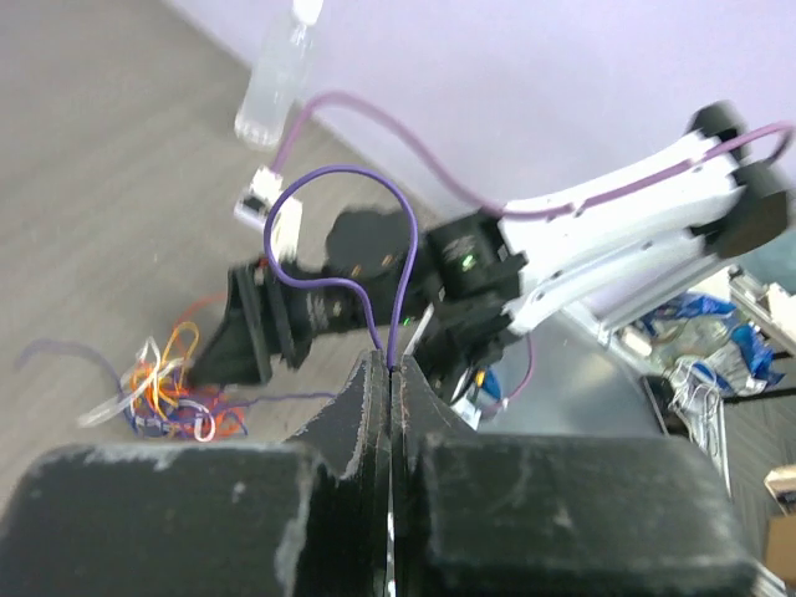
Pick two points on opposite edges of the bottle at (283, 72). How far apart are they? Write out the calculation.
Physical size ~ 6.2 cm
Opposite edges: (256, 61), (305, 81)
Apparent size = sqrt((305 - 256)**2 + (81 - 61)**2) = 53 px
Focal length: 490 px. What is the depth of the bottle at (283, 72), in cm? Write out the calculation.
Distance = focal length * physical size / apparent size = 490 * 6.2 / 53 = 57.3 cm
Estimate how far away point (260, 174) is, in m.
0.363
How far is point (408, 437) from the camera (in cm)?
7.9
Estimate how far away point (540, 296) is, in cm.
48.0
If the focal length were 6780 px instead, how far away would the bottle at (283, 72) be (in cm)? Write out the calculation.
Distance = focal length * physical size / apparent size = 6780 * 6.2 / 53 = 793.1 cm
